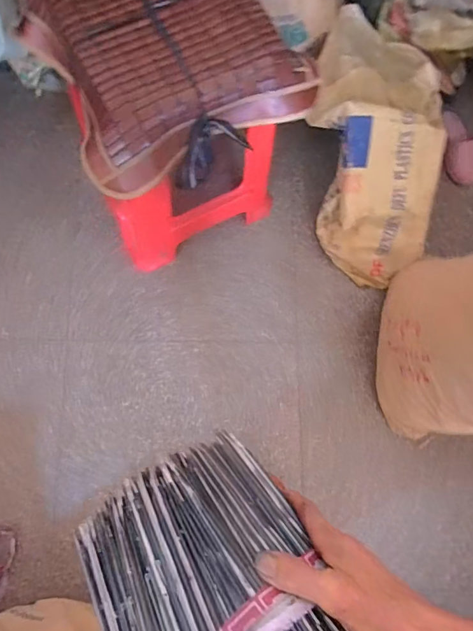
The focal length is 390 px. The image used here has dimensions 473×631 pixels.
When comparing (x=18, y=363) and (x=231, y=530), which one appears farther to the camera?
(x=18, y=363)

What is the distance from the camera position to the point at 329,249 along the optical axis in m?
1.092

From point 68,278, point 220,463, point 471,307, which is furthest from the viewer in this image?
point 68,278

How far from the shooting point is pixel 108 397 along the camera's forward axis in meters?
0.974

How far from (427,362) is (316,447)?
377 millimetres

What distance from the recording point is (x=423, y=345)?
0.789m

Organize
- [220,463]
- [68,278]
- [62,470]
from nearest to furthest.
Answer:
1. [220,463]
2. [62,470]
3. [68,278]

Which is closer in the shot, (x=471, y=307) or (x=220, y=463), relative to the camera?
(x=220, y=463)

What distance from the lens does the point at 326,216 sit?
3.515ft

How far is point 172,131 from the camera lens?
0.620m

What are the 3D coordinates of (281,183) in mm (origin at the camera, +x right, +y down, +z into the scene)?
(129, -390, 1148)

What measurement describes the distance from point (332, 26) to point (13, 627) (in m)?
1.474

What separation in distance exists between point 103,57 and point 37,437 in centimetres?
82.6

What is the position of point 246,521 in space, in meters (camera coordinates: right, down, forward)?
(0.007, 0.167, 0.313)

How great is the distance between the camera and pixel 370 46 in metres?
1.052

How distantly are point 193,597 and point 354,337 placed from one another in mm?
876

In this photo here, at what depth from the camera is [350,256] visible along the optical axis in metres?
1.057

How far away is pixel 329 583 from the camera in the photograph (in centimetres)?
27.3

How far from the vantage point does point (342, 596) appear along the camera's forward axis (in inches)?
10.64

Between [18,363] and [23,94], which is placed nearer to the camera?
[18,363]

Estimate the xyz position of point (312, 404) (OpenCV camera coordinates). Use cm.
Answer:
(19.9, 23.6, 102.8)

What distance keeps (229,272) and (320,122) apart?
1.521 feet

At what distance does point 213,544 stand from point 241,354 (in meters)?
0.724
